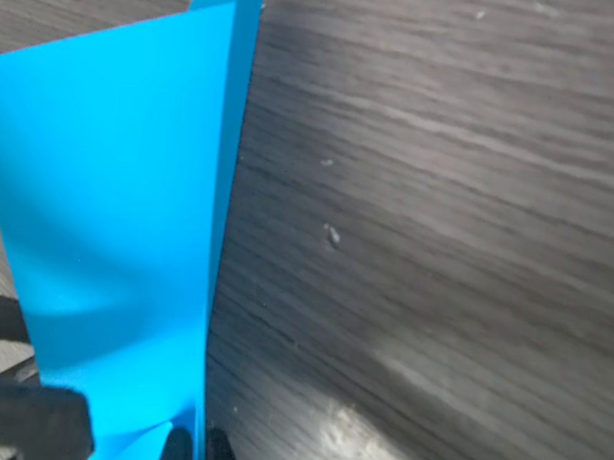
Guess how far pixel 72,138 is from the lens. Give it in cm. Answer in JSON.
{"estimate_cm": 10.2}
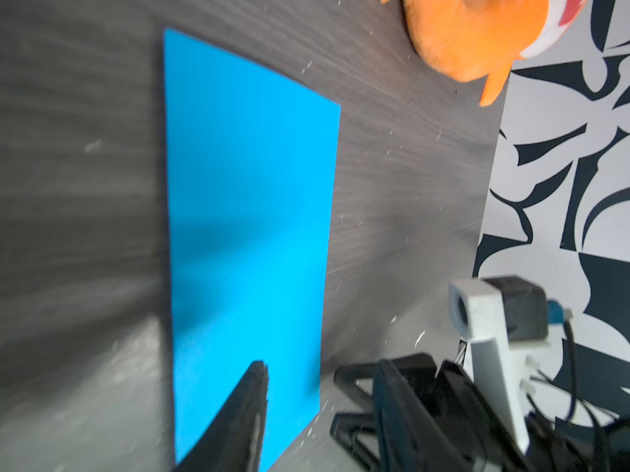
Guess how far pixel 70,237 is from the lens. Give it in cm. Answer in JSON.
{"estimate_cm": 8.1}
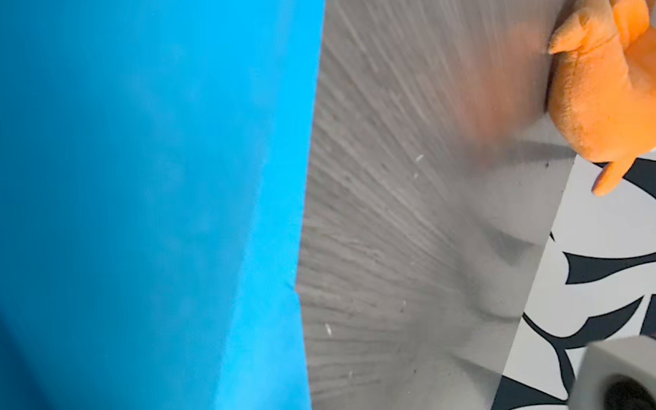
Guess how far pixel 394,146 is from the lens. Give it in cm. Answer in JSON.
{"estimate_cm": 13.2}
